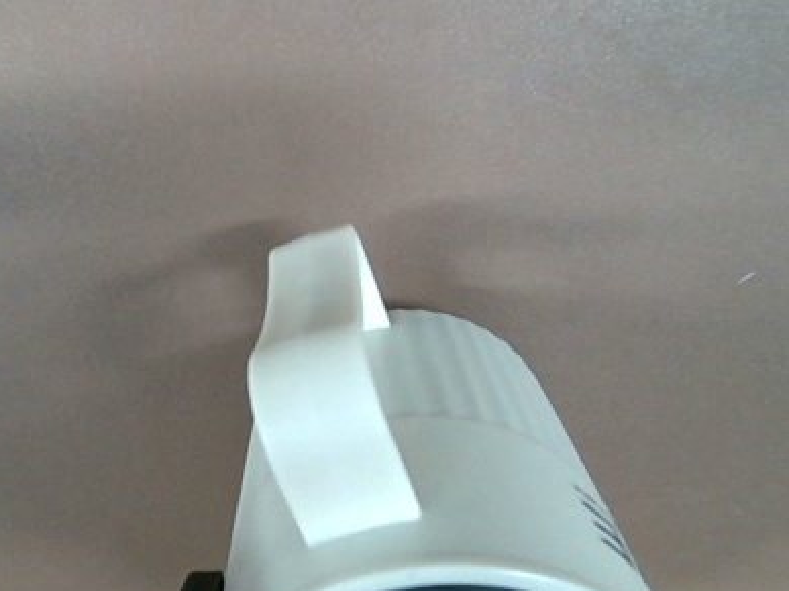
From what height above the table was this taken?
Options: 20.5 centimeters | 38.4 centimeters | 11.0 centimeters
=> 20.5 centimeters
